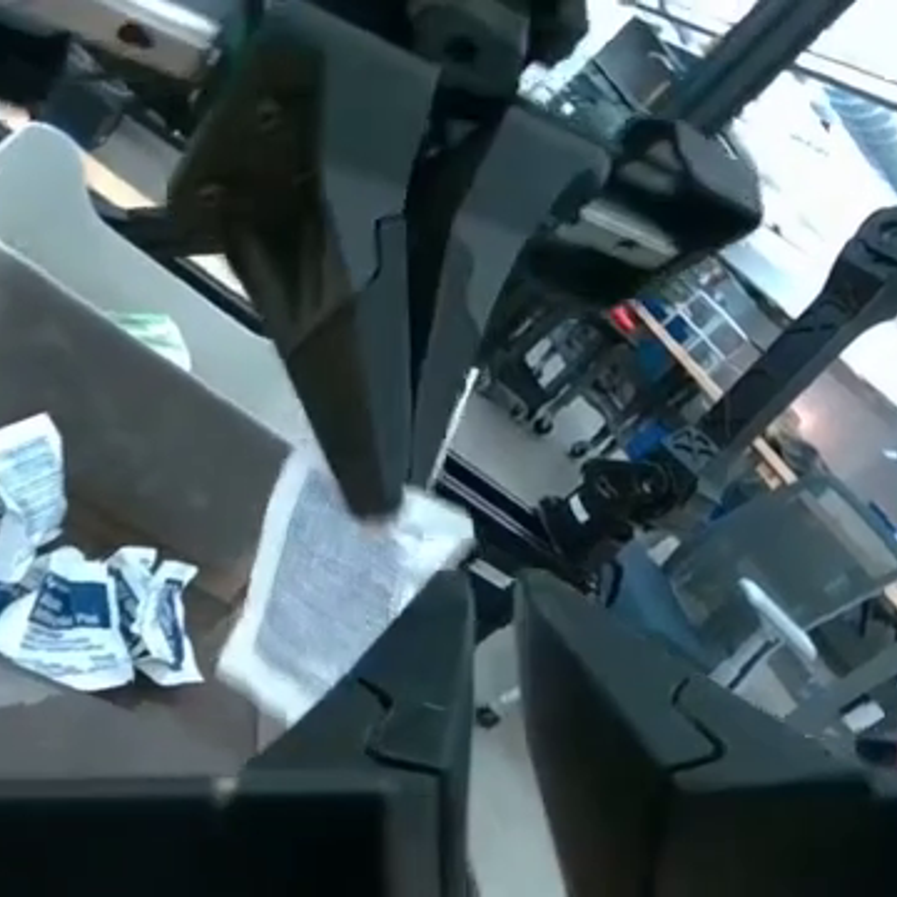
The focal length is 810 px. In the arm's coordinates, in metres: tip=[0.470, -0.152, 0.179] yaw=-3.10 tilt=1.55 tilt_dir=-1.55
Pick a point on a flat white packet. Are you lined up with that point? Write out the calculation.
Flat white packet: pixel (332, 586)
Going straight down, the gripper lands: below the image
Error right in the image ~ -0.007 m
Error up in the image ~ 0.028 m
Image right, in the arm's axes = (cos(yaw), sin(yaw)) = (cos(-3.10), sin(-3.10)) = (-0.999, -0.042)
Image up, in the arm's axes = (-sin(yaw), cos(yaw)) = (0.042, -0.999)
Move = error right * image right + error up * image up = -0.007 * (-0.999, -0.042) + 0.028 * (0.042, -0.999) = (0.008, -0.028) m
New position = tip + move = (0.470, -0.152) + (0.008, -0.028) = (0.478, -0.180) m
Length of the move = sqrt(0.008**2 + (-0.028)**2) = 0.029 m
Lined up (within 0.02 m)? 0.029 >= 0.02, so no
